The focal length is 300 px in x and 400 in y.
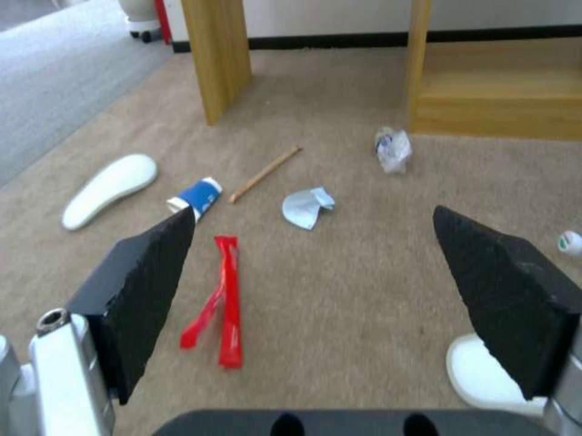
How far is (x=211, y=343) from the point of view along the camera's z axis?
0.51 m

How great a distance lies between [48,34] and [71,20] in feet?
1.26

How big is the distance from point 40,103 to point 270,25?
113.2 cm

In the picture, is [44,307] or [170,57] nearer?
[44,307]

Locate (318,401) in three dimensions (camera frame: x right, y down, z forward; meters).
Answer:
(0.041, 0.207, 0.435)

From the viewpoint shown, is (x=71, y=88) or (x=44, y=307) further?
(x=71, y=88)

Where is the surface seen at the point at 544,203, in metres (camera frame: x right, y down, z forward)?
(0.551, -0.024, 0.628)

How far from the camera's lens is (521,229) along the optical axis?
1.944ft

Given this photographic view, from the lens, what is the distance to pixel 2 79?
1.68 metres

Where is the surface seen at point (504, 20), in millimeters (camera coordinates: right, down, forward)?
(870, -606, 1180)

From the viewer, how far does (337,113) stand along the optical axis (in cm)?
99.1

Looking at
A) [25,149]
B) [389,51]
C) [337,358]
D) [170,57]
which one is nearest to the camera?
[337,358]

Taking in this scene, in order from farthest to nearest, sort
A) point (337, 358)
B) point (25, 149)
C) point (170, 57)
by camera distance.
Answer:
point (170, 57)
point (25, 149)
point (337, 358)

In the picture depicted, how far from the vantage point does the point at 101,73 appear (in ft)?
5.14

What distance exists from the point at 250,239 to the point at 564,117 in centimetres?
82.0

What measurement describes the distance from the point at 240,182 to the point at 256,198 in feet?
0.27

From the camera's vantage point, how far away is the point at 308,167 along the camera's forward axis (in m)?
0.81

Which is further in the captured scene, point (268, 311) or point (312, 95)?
point (312, 95)

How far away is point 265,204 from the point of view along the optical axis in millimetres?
731

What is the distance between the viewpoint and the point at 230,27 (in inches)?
43.35

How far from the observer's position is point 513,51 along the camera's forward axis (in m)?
0.92

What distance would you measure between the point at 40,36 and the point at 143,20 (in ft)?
3.94

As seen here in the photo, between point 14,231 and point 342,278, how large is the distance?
2.859 ft
